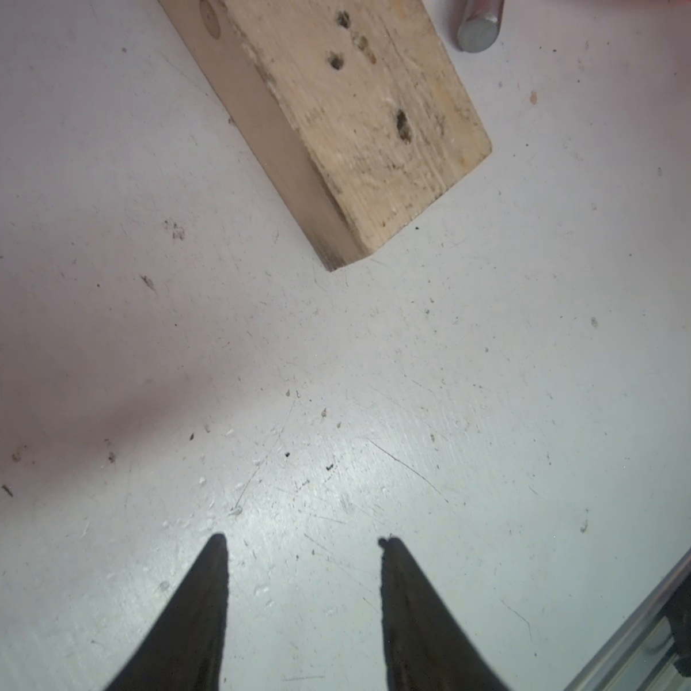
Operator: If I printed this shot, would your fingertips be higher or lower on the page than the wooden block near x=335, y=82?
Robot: lower
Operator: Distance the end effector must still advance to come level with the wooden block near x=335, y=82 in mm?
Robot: 106
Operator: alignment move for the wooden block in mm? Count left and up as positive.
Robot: -13, 103
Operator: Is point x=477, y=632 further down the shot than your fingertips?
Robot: yes
